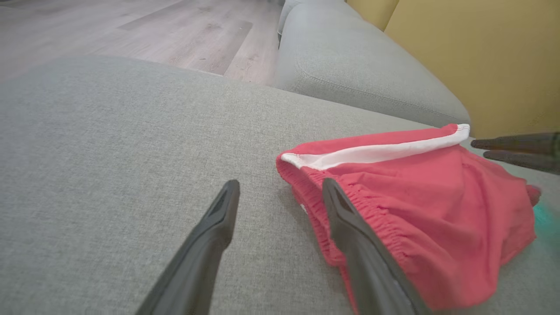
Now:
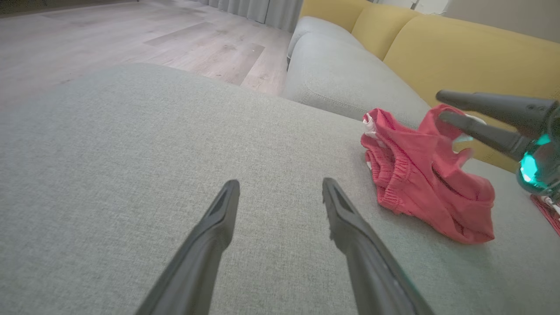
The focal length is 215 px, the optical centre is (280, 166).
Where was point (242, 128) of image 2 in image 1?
[209, 144]
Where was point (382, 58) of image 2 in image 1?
[383, 29]
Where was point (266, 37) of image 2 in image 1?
[254, 12]
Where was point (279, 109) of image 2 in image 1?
[264, 106]
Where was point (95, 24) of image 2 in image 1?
[63, 11]
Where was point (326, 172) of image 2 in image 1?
hidden
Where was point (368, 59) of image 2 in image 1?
[368, 31]
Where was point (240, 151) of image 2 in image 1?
[204, 185]
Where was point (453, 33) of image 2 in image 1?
out of view
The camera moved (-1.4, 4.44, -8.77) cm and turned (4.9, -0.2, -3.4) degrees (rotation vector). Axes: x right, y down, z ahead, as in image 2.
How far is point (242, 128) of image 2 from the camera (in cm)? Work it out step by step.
Match in image 1: (209, 144)
Lens distortion: small
Without the rotation = (209, 144) rotated by (-4.9, 0.2, 3.4) degrees = (211, 158)
Shift in x = 211 - 242 = -31 px
Pixels from centre = 211 - 280 = -69 px
Depth = (focal length · move right - pixels from centre · move ahead) / shift = (215 · (-1.4) - (-69) · (-8.77)) / (-31) = (-301 - 605.13) / (-31) = -906.13 / (-31) = 29.2 cm
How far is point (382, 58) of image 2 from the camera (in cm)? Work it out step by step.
Match in image 1: (383, 29)
Lens distortion: small
Without the rotation = (383, 29) rotated by (-4.9, 0.2, 3.4) degrees = (386, 59)
Shift in x = 386 - 382 = 4 px, too small to triangulate
Estimated depth ≈ 152.5 cm
